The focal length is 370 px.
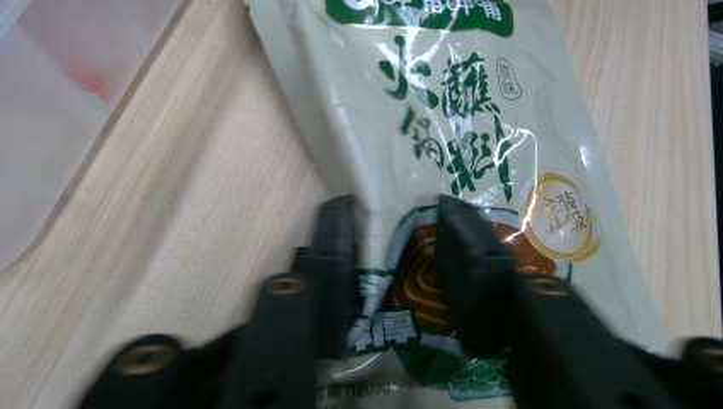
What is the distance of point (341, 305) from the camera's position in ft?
0.237

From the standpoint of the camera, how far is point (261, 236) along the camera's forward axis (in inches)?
4.50

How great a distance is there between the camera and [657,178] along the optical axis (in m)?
0.141

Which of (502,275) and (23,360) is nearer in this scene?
(502,275)

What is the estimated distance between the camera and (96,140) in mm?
115

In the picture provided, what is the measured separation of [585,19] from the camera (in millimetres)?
163

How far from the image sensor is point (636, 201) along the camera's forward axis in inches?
5.36

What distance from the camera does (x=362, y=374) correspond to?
3.24 inches

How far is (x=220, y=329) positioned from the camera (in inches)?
4.11

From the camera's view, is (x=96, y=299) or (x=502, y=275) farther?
(x=96, y=299)

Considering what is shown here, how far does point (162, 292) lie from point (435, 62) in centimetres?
10.6

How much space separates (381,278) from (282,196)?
1.98 inches

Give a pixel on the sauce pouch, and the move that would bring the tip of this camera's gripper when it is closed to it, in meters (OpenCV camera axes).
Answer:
(444, 161), offset (0.013, -0.020, -0.011)

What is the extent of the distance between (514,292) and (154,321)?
0.310 ft

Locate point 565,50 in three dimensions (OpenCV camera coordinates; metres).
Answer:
(0.085, -0.065, 0.154)

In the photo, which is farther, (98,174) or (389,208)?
(98,174)

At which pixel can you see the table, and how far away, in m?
[171,222], 0.112 m

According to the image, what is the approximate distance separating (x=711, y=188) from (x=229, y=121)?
0.599 feet

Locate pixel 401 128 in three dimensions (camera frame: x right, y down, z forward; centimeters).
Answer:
(1.1, -2.1, 10.2)
